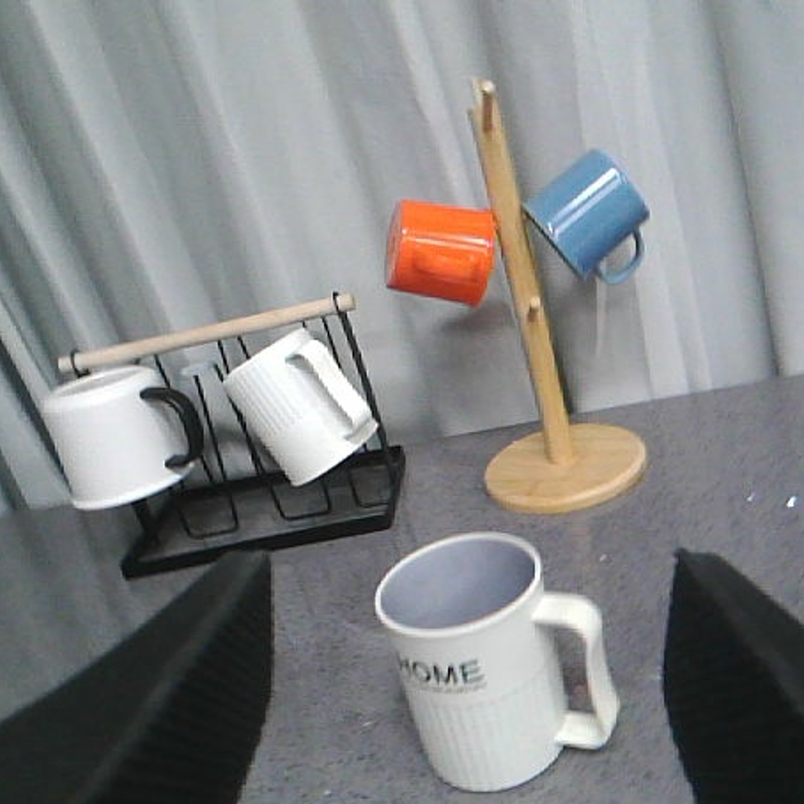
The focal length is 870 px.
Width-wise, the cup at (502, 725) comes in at 10.0cm.
